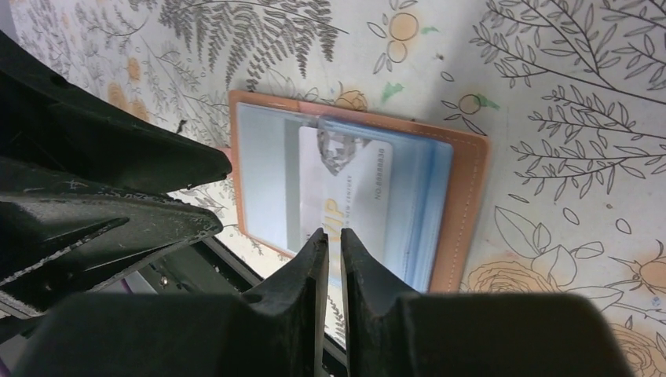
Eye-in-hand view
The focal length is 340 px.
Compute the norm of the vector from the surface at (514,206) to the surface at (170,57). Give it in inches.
9.7 inches.
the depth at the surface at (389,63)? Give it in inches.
5.9 inches.
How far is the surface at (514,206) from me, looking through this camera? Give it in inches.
5.4 inches.
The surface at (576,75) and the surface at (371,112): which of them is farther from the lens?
The surface at (371,112).
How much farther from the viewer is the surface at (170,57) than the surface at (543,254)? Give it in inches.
4.4 inches.
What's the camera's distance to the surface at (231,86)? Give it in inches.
8.5 inches.
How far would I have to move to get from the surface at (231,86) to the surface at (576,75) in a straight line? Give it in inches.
7.2 inches.
